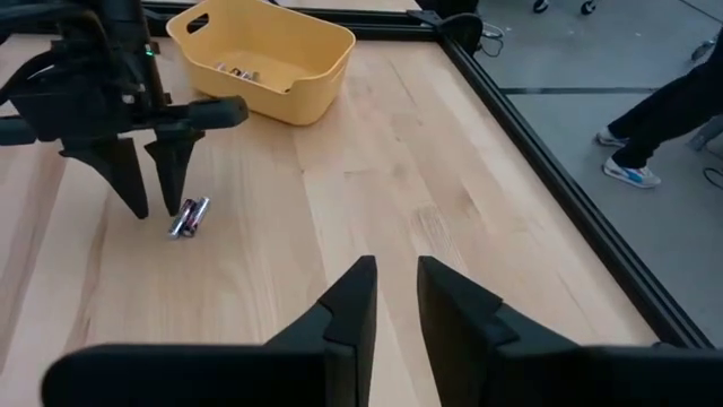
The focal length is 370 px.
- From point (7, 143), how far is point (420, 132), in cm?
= 40.6
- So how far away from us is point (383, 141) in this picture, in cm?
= 46.2
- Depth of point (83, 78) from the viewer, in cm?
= 24.8
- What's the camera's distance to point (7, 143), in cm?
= 27.5
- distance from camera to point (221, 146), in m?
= 0.414
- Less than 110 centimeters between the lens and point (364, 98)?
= yes
